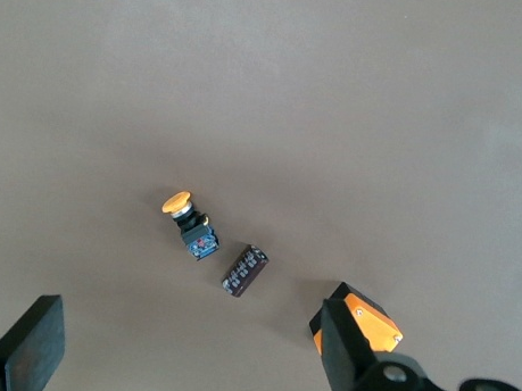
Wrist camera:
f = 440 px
Counting only the direction the gripper points, the button at (x=189, y=222) is ahead of the jaw tips by 35.7 centimeters.
Horizontally, the button at (x=189, y=222) is offset from the gripper to the left.
